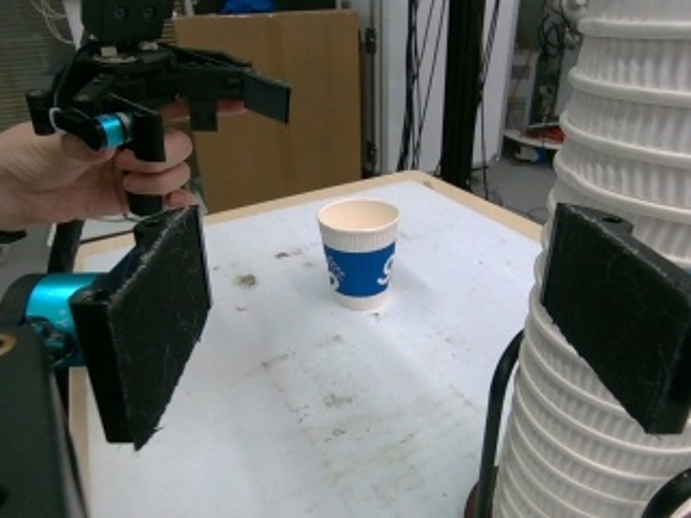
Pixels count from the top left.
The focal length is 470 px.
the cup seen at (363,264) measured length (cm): 11.3
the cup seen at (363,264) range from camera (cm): 43.7
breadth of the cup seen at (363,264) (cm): 6.3
